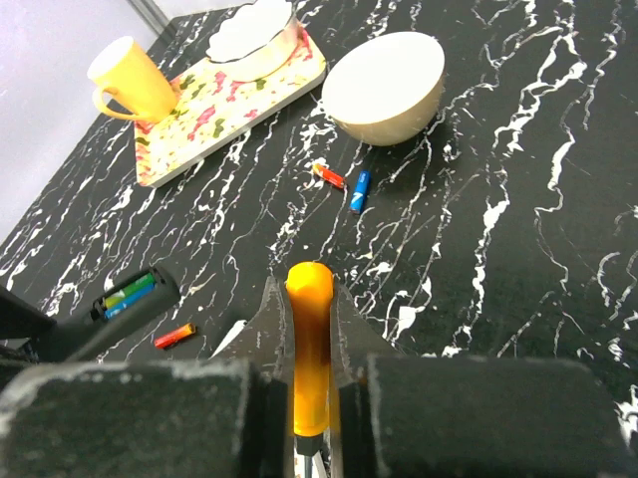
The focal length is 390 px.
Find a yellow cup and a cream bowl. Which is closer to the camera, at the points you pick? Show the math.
Yellow cup: pixel (123, 72), depth ≈ 52.4 cm
Cream bowl: pixel (382, 92), depth ≈ 38.5 cm
Comparison: 38.5 < 52.4
Answer: cream bowl
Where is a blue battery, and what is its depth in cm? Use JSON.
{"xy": [360, 193], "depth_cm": 37.1}
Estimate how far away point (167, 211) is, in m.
0.495
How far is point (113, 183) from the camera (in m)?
0.583
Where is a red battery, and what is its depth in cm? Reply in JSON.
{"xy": [184, 331], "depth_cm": 37.8}
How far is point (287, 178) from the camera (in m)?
0.434
